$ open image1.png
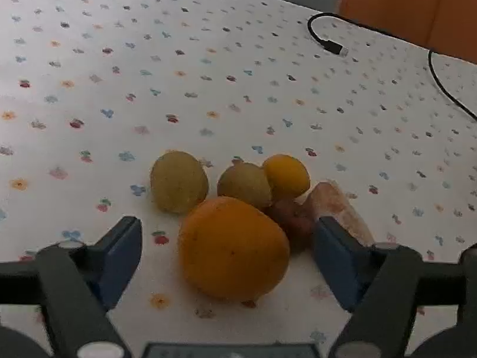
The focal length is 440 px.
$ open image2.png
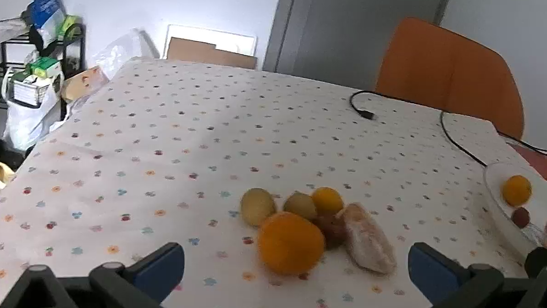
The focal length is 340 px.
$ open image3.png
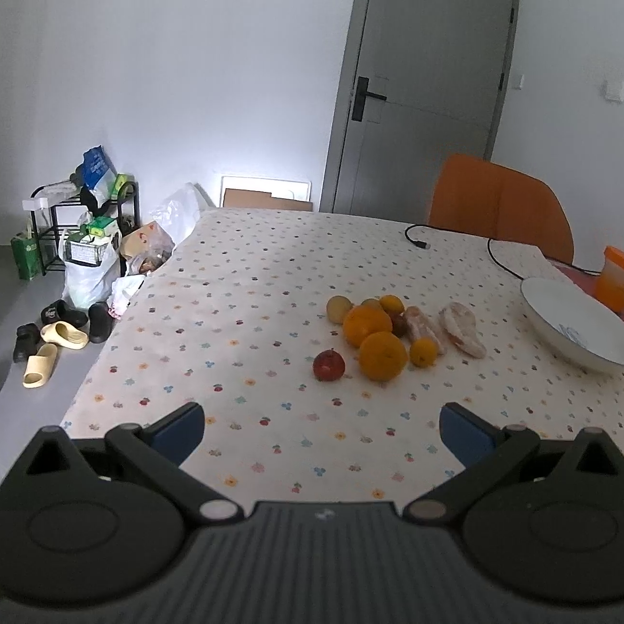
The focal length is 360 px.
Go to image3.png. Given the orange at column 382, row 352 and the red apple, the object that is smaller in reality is the red apple.
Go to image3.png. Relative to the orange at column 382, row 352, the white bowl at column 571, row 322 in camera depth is farther.
